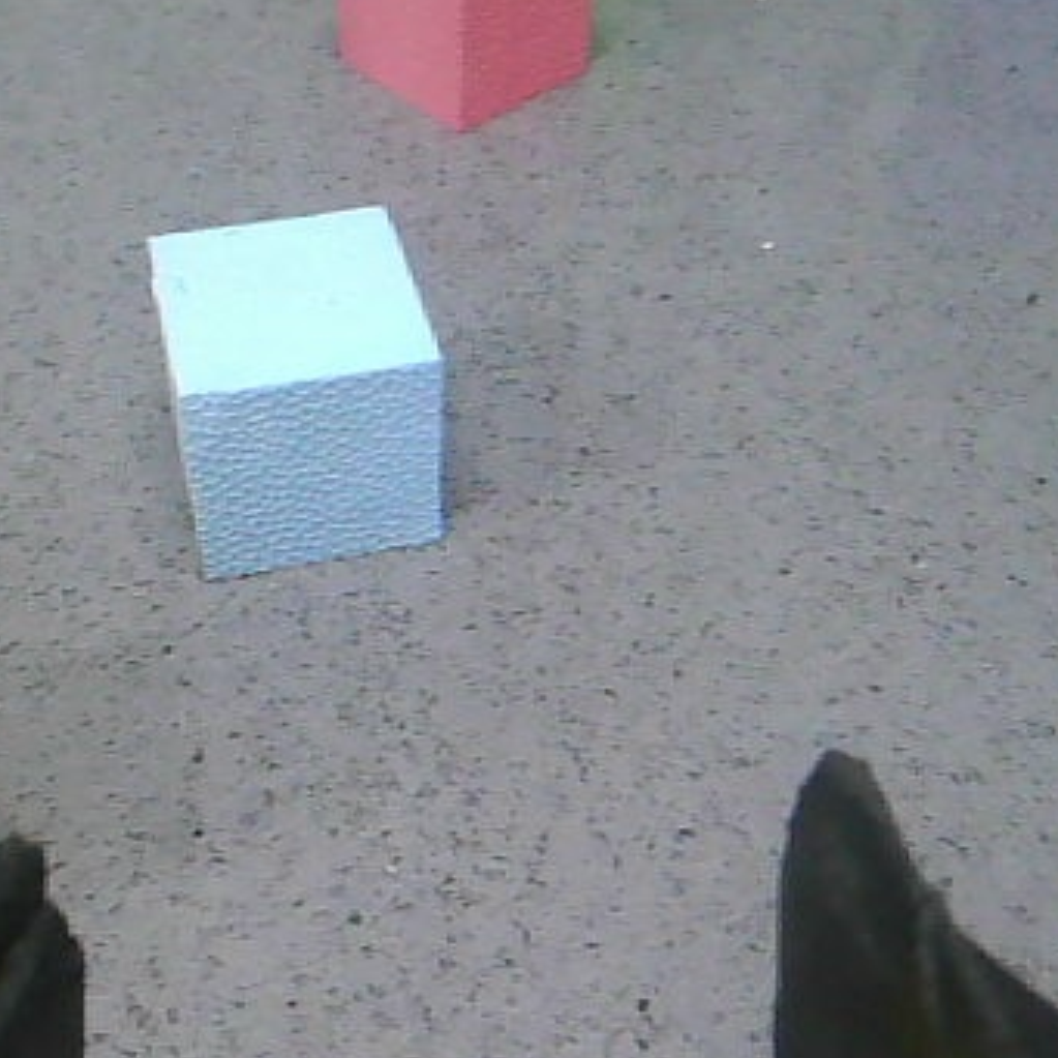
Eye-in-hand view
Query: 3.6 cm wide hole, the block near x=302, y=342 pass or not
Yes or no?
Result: no
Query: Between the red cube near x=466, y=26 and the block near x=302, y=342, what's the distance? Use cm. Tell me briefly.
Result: ~19 cm
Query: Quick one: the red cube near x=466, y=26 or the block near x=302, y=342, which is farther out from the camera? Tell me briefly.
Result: Looks like the red cube.
